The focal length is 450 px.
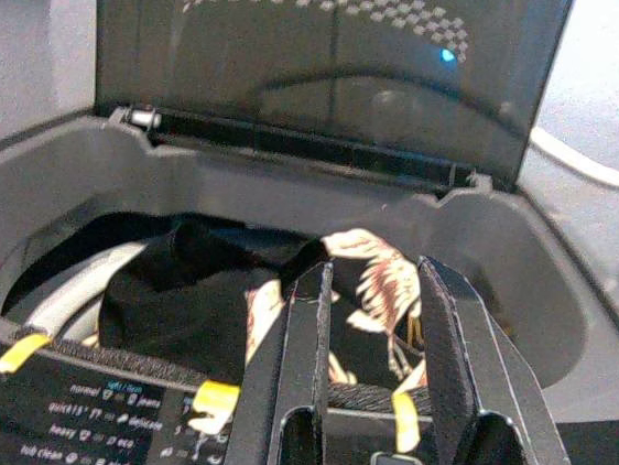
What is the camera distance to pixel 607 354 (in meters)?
0.243

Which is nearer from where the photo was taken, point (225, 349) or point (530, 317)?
point (225, 349)

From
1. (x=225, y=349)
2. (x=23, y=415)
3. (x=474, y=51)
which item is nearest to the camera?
(x=23, y=415)

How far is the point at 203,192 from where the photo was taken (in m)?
0.465

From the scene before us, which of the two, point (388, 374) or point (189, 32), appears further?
point (189, 32)

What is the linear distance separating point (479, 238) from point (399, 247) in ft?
0.260

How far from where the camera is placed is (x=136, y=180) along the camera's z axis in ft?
1.456

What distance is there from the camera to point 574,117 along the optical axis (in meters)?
0.572

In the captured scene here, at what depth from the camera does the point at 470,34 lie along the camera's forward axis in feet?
1.330

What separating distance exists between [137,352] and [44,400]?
3.91 inches

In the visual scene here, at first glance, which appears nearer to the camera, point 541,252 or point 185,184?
point 541,252

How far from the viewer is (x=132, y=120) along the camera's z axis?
0.444 metres

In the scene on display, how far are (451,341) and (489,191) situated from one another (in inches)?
15.06

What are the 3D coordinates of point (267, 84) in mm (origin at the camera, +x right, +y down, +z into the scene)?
(-43, -150, 451)

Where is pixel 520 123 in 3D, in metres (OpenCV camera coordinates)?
(0.204, -0.105, 0.427)

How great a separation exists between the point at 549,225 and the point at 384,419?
0.267m

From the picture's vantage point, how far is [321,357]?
0.076 meters

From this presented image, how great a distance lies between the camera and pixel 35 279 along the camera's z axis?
0.378 meters

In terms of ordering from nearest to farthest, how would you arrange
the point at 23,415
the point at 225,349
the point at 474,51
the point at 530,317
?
1. the point at 23,415
2. the point at 225,349
3. the point at 530,317
4. the point at 474,51

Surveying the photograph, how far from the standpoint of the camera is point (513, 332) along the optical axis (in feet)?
1.115

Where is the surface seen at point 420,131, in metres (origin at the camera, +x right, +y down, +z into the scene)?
(0.112, -0.102, 0.449)

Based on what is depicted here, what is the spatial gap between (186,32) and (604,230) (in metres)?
0.603

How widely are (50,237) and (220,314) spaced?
179 mm
